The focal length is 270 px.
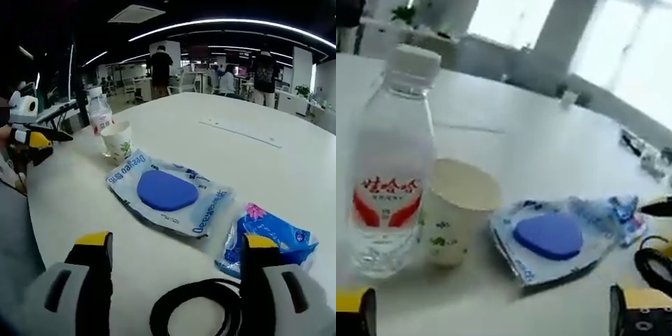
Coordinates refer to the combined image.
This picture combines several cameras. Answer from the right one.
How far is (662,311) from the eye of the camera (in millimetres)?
82

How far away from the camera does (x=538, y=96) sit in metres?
1.401

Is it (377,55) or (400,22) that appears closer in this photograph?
(377,55)

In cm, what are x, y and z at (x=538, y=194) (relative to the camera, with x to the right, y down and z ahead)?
(5.8, 4.3, 44.0)

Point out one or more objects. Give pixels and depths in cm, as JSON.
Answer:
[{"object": "bottle", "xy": [392, 180], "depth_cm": 14.9}, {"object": "cup", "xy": [459, 210], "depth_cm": 19.4}]

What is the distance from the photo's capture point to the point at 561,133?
2.841 ft

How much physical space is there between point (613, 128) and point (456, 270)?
1.589 meters

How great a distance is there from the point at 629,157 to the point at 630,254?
2.425 ft

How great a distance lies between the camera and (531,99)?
3.920ft

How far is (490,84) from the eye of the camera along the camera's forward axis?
1.148 metres

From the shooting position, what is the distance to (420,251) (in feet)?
0.791

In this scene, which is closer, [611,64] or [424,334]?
[424,334]

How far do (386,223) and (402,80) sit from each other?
92 millimetres

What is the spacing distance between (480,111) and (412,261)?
0.550 meters

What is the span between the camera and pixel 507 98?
3.325ft

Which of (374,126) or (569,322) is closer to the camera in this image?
(374,126)

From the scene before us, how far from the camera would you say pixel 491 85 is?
1135 mm

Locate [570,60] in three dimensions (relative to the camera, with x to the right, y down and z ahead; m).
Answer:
(0.764, -1.207, 2.812)
